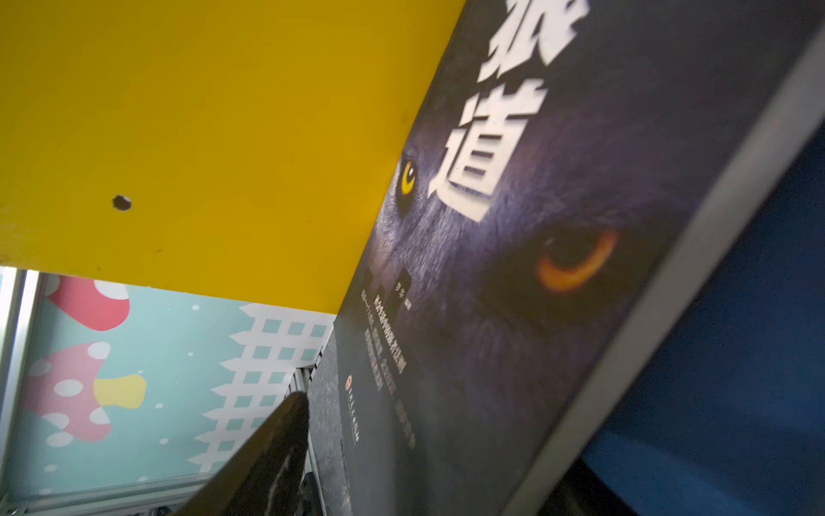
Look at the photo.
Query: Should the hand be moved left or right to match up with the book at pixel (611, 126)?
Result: right
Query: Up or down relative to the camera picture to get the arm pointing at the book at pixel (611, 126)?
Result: up
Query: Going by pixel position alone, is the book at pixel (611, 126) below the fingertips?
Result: no
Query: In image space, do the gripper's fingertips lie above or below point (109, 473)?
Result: above
